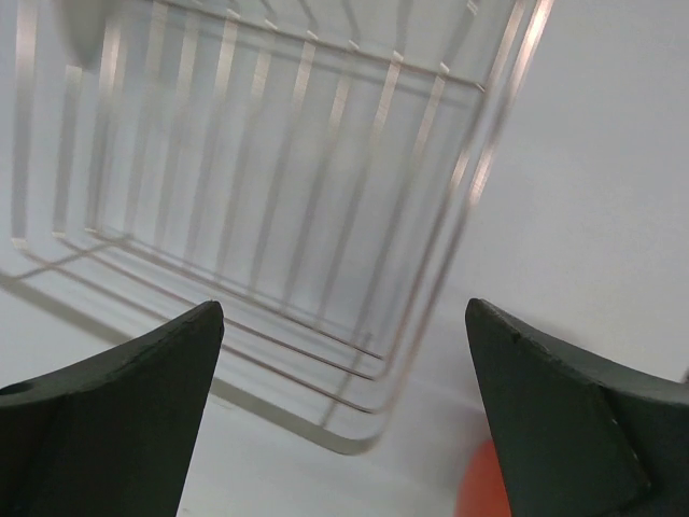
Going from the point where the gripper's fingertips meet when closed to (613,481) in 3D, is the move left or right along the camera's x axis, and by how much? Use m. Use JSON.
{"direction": "right", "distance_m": 0.045}

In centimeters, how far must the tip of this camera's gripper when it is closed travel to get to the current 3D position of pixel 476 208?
18.0

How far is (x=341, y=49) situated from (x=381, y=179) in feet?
0.324

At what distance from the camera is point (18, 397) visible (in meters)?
0.067

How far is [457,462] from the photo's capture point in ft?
1.077

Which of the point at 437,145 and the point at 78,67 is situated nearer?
the point at 437,145

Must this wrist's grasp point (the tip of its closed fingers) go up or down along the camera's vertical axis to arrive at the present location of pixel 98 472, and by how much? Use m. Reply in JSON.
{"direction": "down", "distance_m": 0.022}

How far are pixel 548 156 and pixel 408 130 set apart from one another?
96 millimetres

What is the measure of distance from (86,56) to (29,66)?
7.1 centimetres

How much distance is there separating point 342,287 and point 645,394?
0.274m

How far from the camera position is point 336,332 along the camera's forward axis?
343mm

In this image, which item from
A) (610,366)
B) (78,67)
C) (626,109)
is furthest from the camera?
(78,67)

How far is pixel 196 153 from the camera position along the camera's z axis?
356 millimetres

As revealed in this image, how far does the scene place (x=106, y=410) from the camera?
78mm

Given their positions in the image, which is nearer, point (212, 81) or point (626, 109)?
point (626, 109)

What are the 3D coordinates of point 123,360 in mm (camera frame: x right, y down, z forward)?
(-50, 23, 91)

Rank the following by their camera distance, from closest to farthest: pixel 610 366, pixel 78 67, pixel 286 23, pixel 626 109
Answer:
1. pixel 610 366
2. pixel 626 109
3. pixel 286 23
4. pixel 78 67

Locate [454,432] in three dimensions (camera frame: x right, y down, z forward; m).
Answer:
(0.081, 0.136, 0.326)

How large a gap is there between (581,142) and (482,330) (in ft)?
0.662

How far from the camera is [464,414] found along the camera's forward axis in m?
0.322

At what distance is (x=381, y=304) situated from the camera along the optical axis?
1.076ft

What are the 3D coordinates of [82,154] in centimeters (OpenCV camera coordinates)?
(-25.1, -9.6, 38.8)

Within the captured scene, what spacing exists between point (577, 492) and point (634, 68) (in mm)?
274

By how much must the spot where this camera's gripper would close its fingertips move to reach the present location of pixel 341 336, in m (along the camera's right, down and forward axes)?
(-0.005, 0.046, 0.193)

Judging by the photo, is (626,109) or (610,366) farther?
(626,109)

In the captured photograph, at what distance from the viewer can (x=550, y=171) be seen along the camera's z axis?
0.279m

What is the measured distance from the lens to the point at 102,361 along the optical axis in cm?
9.1
